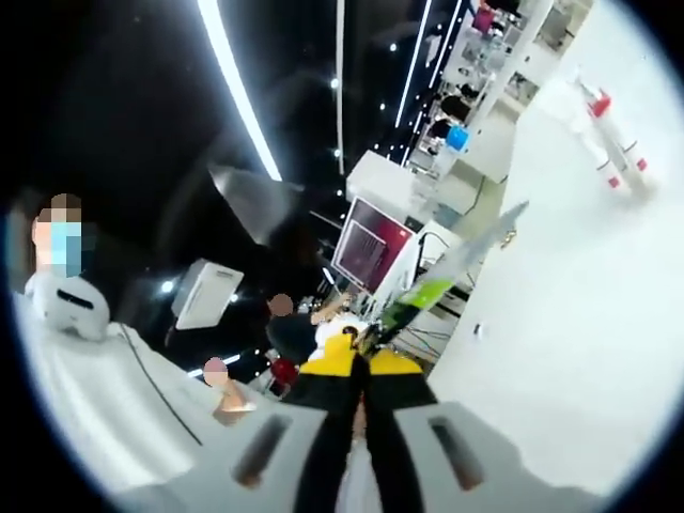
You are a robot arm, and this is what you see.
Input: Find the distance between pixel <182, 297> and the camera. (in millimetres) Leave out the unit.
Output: 1915
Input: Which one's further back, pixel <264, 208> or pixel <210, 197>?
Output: pixel <210, 197>
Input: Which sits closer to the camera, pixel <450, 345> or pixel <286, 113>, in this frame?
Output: pixel <450, 345>
